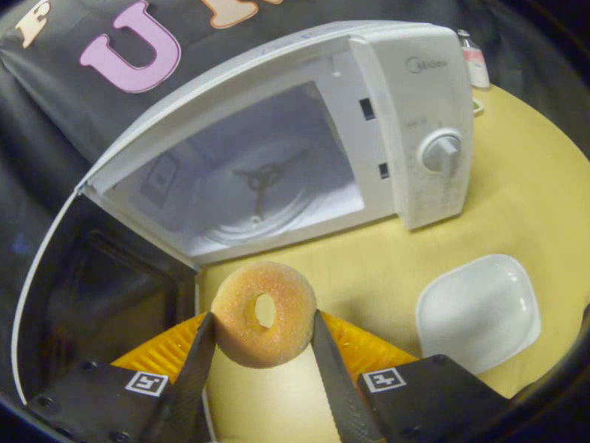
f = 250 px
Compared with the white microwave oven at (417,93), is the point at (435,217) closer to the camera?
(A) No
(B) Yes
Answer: (A) No
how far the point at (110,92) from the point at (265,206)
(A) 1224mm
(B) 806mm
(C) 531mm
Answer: (C) 531mm
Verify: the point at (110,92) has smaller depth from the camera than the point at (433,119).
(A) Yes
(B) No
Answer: (B) No
